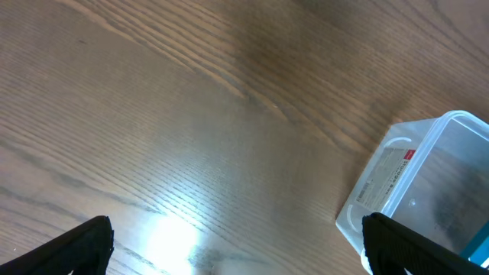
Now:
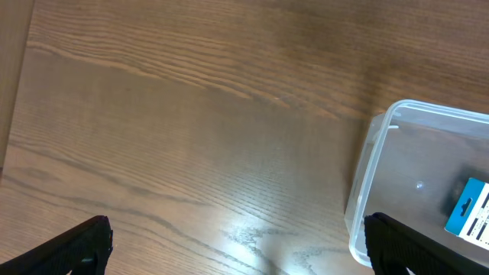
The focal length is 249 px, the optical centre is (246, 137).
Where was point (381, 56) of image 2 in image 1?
[390, 91]
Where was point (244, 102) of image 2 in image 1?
[237, 101]
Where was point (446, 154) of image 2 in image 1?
[423, 203]
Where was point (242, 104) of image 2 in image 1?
[234, 102]
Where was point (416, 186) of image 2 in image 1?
hidden
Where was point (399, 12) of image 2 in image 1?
[415, 52]
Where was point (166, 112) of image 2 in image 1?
[132, 87]
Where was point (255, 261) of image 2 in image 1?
out of view
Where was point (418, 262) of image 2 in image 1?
on the gripper
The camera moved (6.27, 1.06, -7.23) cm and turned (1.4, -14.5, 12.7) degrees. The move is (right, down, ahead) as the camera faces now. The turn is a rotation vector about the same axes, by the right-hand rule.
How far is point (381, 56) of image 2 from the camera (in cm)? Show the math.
Same point in image 1: (390, 91)
Lens distortion: small
With the camera's turn undone = (390, 91) rotated by (-1.4, 14.5, -12.7) degrees = (472, 44)
Shift in x = 472 - 381 = 91 px
Pixels from centre = 472 - 246 = 226 px
Depth = (focal length * move right - pixels from centre * move ahead) / shift = (249 * 6.27 - 226 * (-7.23)) / 91 = (1561.23 - (-1633.98)) / 91 = 3195.21 / 91 = 35.1 cm
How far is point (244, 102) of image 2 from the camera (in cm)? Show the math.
Same point in image 1: (237, 101)
Lens distortion: small
With the camera's turn undone = (237, 101) rotated by (-1.4, 14.5, -12.7) degrees = (293, 102)
Shift in x = 293 - 244 = 49 px
Pixels from centre = 293 - 246 = 47 px
Depth = (focal length * move right - pixels from centre * move ahead) / shift = (249 * 6.27 - 47 * (-7.23)) / 49 = (1561.23 - (-339.81)) / 49 = 1901.04 / 49 = 38.8 cm
